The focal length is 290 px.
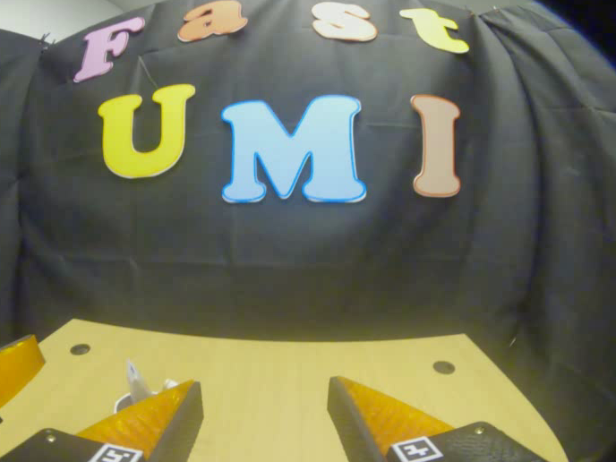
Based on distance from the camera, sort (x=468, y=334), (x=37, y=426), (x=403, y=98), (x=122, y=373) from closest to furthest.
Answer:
(x=37, y=426) < (x=122, y=373) < (x=403, y=98) < (x=468, y=334)

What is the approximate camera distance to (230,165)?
0.65 meters

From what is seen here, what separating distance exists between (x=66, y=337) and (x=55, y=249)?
365 mm

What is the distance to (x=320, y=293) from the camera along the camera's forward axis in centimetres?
68.2

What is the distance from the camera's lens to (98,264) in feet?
2.32

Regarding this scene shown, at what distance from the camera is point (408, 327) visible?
686 mm

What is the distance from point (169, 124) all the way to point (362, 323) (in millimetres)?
740

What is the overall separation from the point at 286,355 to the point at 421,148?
0.60 meters

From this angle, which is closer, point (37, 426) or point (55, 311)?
point (37, 426)

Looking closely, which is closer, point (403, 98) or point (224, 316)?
point (403, 98)

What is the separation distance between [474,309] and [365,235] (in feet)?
1.23

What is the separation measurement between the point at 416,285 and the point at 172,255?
61.2 centimetres

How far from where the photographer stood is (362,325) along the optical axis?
0.69 m

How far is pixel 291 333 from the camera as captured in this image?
0.70 metres

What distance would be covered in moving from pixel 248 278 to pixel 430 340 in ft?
1.64

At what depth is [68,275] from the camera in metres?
0.72

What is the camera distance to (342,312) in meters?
0.69

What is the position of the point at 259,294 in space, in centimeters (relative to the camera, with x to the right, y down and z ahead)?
(-11.6, 17.1, 69.0)

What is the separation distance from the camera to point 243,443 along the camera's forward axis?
31.5cm

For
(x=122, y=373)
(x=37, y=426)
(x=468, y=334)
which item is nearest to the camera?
(x=37, y=426)

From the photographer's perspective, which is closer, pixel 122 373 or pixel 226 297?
pixel 122 373

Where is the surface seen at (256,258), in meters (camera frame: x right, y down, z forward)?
(-0.119, 0.070, 0.677)

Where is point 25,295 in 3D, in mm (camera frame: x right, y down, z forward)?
(-1024, 209, 683)
